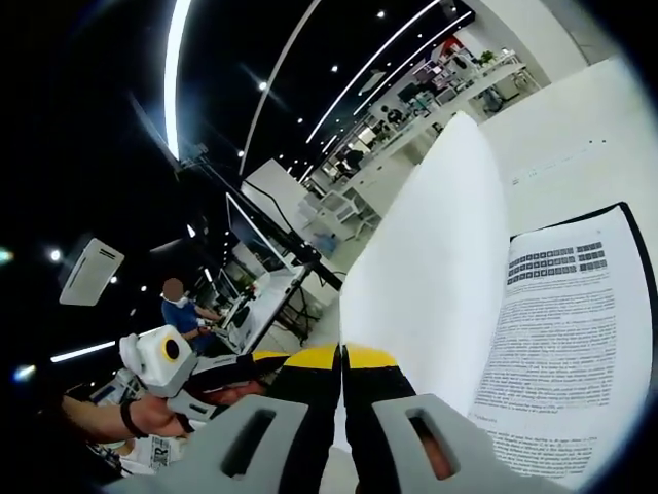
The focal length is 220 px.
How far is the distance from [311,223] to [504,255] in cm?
409.9

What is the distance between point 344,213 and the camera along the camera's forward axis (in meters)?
3.340

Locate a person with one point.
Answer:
(181,300)

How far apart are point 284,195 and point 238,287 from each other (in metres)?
3.629

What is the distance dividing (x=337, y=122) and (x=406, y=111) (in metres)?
1.859

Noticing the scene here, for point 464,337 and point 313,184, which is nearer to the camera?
point 464,337

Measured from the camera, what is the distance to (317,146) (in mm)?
5330

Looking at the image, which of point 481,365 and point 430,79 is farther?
point 430,79

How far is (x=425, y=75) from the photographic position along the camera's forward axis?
3.225m

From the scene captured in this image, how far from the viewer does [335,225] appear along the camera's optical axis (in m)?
3.633

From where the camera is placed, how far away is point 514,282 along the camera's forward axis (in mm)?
178

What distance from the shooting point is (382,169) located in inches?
96.40

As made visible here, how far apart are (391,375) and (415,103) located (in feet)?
19.728

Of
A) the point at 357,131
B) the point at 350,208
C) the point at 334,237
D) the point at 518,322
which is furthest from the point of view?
the point at 357,131

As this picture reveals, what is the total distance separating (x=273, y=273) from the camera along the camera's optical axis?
2.148 ft

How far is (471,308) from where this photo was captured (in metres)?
0.210

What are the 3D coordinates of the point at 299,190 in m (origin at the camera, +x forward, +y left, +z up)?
(4.676, 0.841, 1.357)

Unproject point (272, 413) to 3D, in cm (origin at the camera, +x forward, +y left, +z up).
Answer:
(5.1, 2.0, -4.9)
